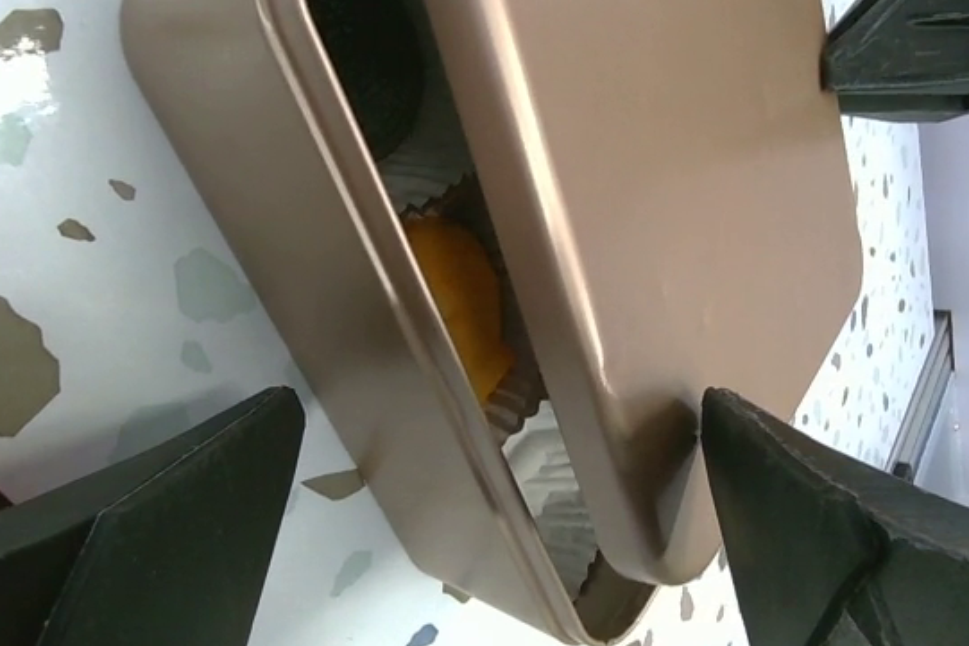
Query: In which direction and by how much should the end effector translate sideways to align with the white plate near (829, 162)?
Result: no white plate in this image
